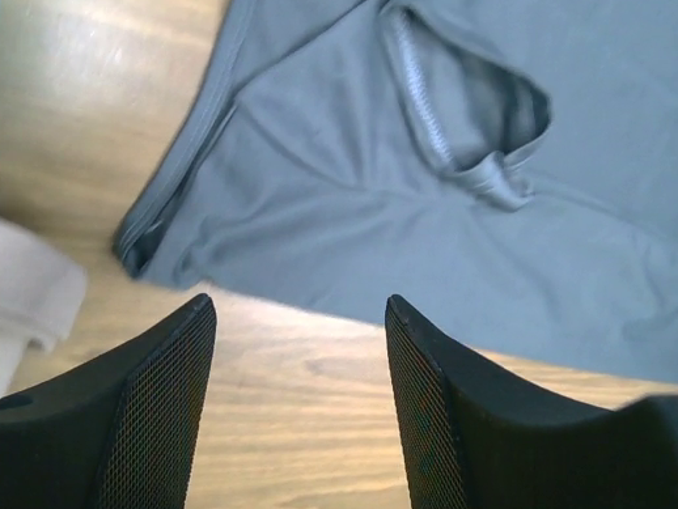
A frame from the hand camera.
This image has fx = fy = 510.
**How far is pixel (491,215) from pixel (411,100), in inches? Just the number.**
3.7

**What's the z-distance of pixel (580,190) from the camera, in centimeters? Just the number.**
35.3

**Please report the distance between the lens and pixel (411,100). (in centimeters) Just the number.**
27.8

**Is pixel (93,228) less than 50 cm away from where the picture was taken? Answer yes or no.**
Yes

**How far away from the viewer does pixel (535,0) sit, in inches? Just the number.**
11.7

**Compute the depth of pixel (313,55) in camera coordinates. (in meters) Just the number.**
0.248

